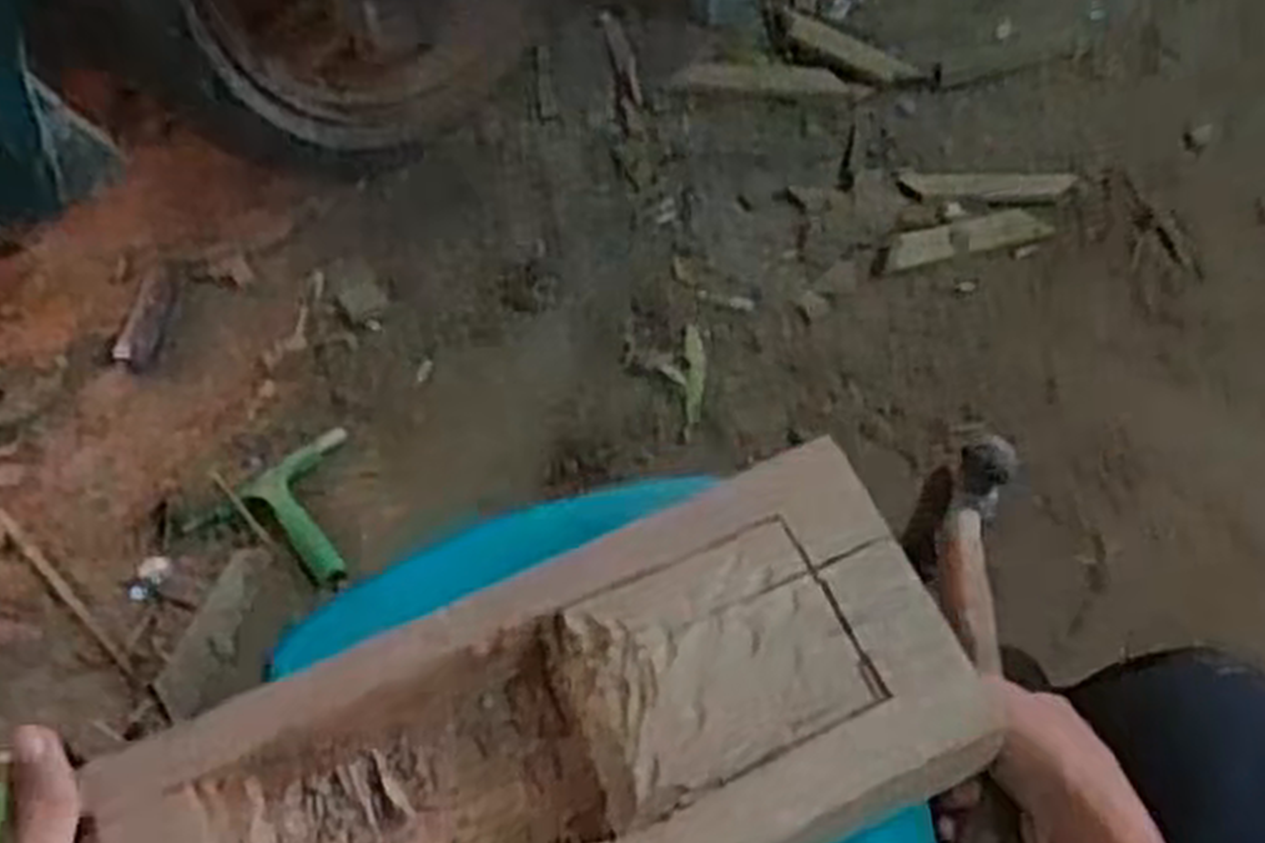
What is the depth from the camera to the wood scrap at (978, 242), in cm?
119.5
